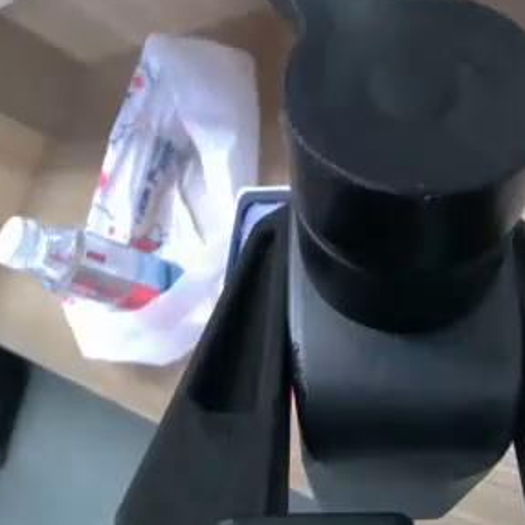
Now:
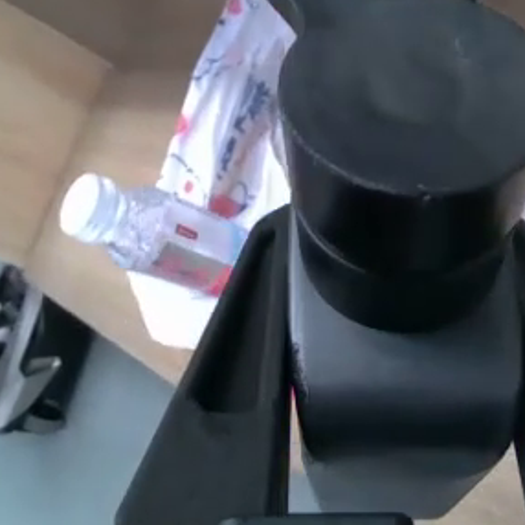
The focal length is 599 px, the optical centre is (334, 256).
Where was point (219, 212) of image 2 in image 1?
[140, 248]
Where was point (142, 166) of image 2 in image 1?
[79, 221]
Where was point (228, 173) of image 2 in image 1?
[146, 217]
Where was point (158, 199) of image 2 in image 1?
[73, 233]
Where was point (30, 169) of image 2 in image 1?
out of view
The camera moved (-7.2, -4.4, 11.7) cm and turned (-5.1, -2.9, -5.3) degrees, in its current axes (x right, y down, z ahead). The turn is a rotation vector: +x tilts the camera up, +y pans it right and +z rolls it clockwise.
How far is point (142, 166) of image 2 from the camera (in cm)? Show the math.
Match in image 1: (79, 221)
Lens distortion: small
With the camera's turn undone = (79, 221) rotated by (5.1, 2.9, 5.3) degrees = (118, 146)
Disparity in x = 118 - 142 = -24 px
Pixels from centre = 118 - 334 = -216 px
Depth = (focal length * move right - pixels from centre * move ahead) / disparity = (599 * (-7.2) - (-216) * 11.7) / (-24) = (-4312.8 - (-2527.2)) / (-24) = -1785.6 / (-24) = 74.4 cm
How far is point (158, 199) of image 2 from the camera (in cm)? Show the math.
Match in image 1: (73, 233)
Lens distortion: small
With the camera's turn undone = (73, 233) rotated by (5.1, 2.9, 5.3) degrees = (112, 158)
Disparity in x = 112 - 158 = -46 px
Pixels from centre = 112 - 334 = -222 px
Depth = (focal length * move right - pixels from centre * move ahead) / disparity = (599 * (-7.2) - (-222) * 11.7) / (-46) = (-4312.8 - (-2597.4)) / (-46) = -1715.4 / (-46) = 37.3 cm
